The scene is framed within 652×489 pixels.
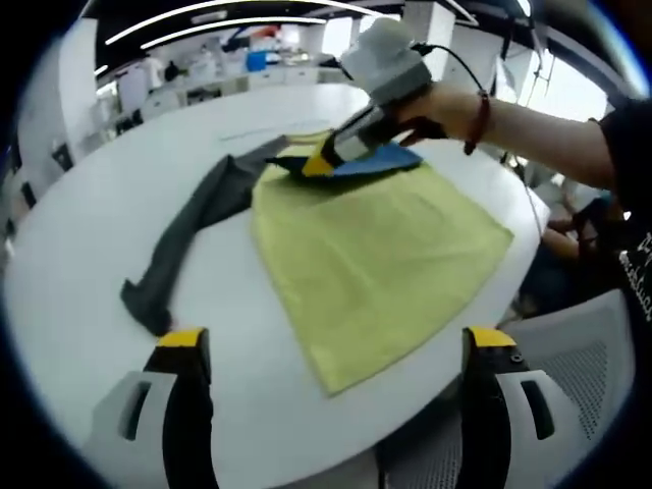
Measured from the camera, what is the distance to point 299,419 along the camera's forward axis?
12.1cm

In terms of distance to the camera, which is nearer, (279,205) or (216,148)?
(279,205)

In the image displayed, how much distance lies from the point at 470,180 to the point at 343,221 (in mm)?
328

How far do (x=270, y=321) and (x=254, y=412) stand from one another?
0.08m

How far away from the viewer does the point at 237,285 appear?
0.19 meters

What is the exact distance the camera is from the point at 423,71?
13.2 centimetres

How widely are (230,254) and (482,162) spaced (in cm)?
65.1

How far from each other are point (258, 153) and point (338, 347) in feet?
1.14

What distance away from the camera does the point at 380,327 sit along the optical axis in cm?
18.0

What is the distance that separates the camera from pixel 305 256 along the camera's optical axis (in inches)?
8.80

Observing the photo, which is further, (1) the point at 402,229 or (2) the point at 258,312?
(1) the point at 402,229

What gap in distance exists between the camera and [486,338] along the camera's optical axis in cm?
8.3

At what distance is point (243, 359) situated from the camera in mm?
148

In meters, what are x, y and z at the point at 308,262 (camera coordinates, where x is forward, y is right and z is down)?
(0.219, -0.027, 0.023)

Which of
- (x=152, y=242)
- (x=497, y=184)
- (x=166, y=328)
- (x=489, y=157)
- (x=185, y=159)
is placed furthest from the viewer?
(x=489, y=157)

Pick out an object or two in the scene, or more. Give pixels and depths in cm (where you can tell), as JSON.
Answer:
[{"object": "yellow-green template cloth", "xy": [377, 256], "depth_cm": 23.3}, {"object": "pale chair", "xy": [586, 378]}, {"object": "long dark grey sleeve", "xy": [195, 225], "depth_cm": 22.9}, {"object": "round white table", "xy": [93, 204]}]

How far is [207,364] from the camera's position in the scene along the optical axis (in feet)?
0.27

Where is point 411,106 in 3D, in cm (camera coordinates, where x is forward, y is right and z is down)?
(15.7, 6.8, -11.8)
